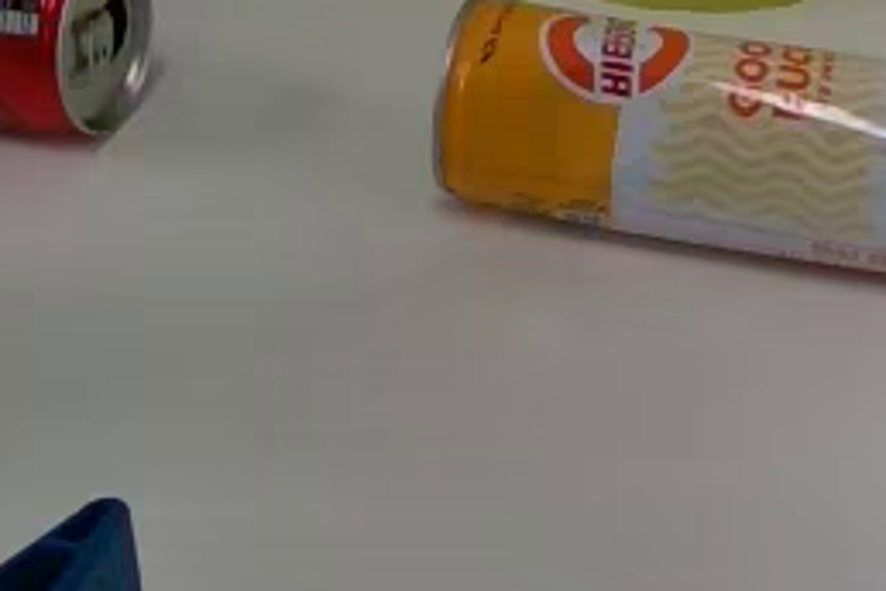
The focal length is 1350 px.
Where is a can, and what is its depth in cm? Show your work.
Position in the image: (623, 125)
Edges: (697, 241), (730, 38)
Size in the image = sqrt((730 - 697)^2 + (241 - 38)^2) = 206 px
Physical size ≈ 5.0 cm
Distance from the camera = focal length * physical size / size in the image = 1350 * 5.0 / 206 = 32.8 cm
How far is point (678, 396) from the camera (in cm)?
29.8
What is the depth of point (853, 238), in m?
0.322
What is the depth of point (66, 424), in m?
0.275
